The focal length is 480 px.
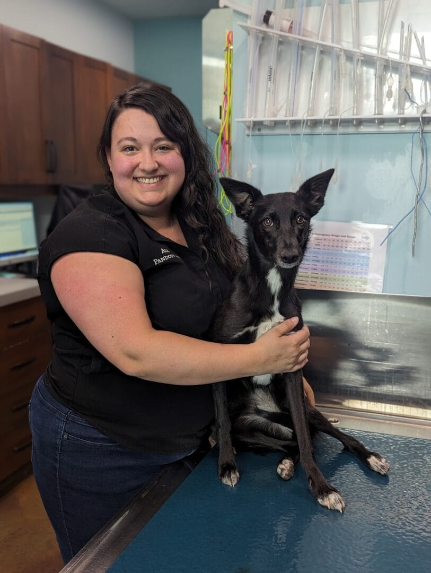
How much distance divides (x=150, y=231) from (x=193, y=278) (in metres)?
0.15

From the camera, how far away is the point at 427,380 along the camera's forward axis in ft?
4.61

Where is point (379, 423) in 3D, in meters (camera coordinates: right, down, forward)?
(0.46, 0.38, 1.35)

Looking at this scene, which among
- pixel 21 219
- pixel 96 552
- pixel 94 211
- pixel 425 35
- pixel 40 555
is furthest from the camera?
pixel 21 219

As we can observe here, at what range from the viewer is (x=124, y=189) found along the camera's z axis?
1.10 m

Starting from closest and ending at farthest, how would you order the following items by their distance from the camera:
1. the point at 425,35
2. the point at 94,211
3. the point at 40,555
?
1. the point at 94,211
2. the point at 425,35
3. the point at 40,555

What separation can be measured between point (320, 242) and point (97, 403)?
34.8 inches

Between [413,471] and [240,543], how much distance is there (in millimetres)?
465

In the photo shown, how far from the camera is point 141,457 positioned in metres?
1.11

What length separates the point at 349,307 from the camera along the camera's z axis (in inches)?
57.9

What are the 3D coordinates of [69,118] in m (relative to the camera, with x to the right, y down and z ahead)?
(-1.09, -1.26, 3.59)

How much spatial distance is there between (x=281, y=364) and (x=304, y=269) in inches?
23.8

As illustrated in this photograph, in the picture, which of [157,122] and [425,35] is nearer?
[157,122]

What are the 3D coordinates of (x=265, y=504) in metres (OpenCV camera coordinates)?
(0.10, 0.42, 0.92)

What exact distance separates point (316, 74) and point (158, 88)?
61cm

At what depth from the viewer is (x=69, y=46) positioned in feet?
13.7

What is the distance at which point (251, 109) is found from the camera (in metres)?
1.56

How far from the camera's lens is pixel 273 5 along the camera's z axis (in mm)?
1485

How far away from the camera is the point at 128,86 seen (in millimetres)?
4379

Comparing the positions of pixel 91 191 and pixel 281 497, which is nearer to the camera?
pixel 281 497

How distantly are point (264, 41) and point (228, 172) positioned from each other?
1.37 ft

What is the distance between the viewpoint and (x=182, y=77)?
16.6 ft

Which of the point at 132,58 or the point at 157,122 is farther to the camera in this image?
the point at 132,58
